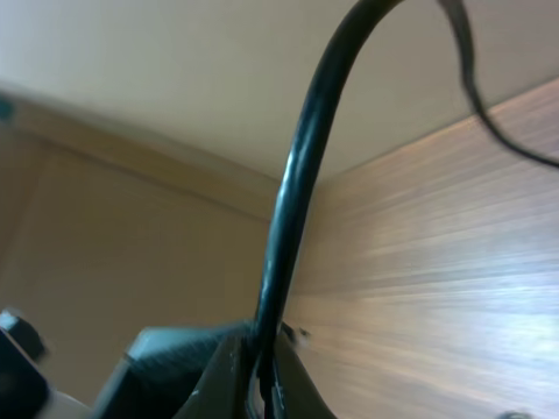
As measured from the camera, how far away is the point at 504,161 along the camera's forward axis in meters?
0.488

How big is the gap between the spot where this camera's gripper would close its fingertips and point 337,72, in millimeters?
67

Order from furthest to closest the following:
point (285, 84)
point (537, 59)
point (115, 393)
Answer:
point (285, 84), point (537, 59), point (115, 393)

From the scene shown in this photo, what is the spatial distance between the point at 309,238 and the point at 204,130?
1.135 ft

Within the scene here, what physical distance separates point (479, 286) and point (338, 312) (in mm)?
289

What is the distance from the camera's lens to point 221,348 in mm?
80

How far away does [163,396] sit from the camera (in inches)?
6.53

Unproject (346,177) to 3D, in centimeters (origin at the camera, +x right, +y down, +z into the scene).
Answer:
(14.5, -7.0, 83.4)

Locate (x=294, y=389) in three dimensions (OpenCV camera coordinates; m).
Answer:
(0.002, 0.030, 0.064)

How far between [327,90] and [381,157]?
702 mm

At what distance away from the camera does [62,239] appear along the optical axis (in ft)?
2.595

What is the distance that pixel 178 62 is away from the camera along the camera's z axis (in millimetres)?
591

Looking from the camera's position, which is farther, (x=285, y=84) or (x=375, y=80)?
(x=285, y=84)

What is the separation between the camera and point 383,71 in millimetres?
519

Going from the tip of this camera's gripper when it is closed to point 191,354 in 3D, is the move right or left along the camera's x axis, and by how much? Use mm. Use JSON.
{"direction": "left", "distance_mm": 30}

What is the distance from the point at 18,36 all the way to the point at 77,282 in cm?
48.4

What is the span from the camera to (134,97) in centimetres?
72.3

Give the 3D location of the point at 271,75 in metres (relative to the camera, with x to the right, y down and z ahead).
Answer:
(-0.012, -0.205, 0.574)

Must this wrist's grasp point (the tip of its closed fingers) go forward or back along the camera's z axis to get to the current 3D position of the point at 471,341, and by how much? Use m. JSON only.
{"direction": "forward", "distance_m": 0.357}

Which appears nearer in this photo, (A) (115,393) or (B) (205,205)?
(A) (115,393)

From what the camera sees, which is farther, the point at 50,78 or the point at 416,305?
the point at 50,78

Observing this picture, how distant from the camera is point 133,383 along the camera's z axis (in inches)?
6.44

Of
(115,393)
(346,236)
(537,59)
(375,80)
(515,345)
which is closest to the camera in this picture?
(115,393)

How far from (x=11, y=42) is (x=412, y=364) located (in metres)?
0.826

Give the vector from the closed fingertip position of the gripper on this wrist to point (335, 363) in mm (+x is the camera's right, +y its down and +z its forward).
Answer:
(103, 234, 567)

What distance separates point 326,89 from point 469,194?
519mm

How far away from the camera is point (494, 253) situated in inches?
18.13
